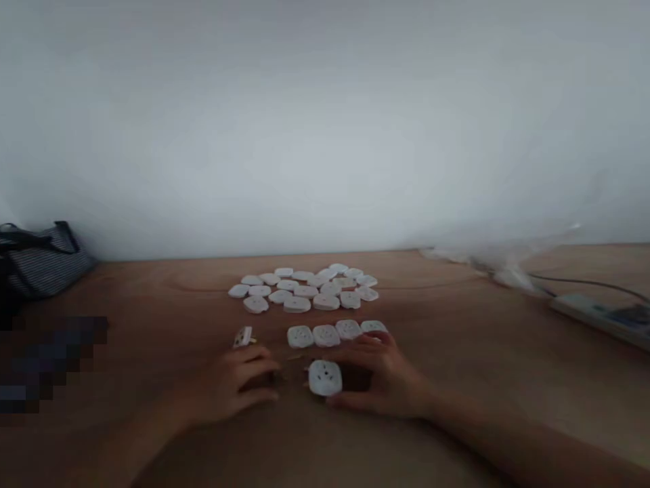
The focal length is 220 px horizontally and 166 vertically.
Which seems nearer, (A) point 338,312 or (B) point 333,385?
(B) point 333,385

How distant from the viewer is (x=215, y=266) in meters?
0.56

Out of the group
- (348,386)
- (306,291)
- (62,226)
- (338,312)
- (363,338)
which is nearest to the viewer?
(348,386)

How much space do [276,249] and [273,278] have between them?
0.18 meters

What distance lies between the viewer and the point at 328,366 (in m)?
0.28

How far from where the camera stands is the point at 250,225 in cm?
65.0

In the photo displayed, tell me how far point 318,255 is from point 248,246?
8.42 inches

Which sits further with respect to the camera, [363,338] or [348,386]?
[363,338]

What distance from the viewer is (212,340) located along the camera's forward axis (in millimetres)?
326

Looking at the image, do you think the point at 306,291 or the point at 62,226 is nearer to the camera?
the point at 306,291

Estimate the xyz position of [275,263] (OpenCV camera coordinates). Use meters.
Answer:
(-0.136, 0.072, 0.588)

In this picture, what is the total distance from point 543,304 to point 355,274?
34.8 centimetres

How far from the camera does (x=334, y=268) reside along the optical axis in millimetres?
564

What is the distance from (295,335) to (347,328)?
8.6cm

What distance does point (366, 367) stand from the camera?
0.822 feet

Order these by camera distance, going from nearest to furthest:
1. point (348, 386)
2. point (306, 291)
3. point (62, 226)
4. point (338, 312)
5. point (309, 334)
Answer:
point (348, 386)
point (309, 334)
point (338, 312)
point (306, 291)
point (62, 226)

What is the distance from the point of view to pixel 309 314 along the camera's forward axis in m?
0.40

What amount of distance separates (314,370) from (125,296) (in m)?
0.45

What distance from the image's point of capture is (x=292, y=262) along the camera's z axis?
59.5cm

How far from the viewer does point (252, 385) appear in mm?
254

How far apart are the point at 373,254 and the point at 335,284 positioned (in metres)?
0.24

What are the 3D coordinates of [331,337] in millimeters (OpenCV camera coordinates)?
(9, 195, 346)

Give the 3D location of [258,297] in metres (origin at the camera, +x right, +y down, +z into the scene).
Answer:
(-0.133, 0.141, 0.424)
